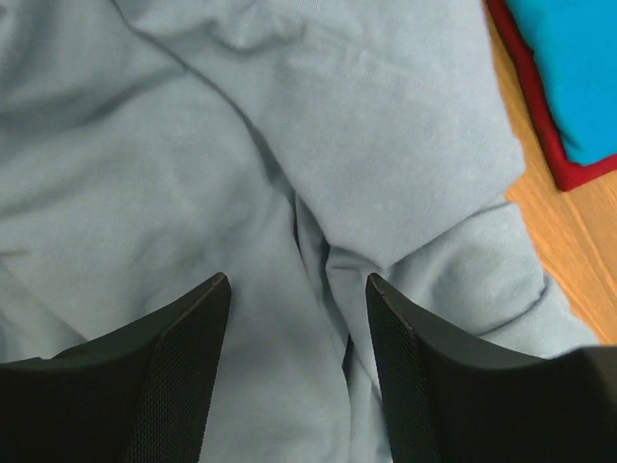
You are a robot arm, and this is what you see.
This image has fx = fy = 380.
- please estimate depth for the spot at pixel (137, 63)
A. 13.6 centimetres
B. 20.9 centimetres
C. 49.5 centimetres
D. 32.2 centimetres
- A
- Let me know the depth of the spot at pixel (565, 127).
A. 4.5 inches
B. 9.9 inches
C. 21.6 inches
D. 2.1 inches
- B
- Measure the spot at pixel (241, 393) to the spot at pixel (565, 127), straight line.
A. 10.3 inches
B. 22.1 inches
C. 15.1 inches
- A
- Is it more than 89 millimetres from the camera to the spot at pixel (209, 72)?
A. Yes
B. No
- A
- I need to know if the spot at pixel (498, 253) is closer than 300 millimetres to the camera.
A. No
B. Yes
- B
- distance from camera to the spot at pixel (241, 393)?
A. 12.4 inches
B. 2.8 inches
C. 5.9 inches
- C
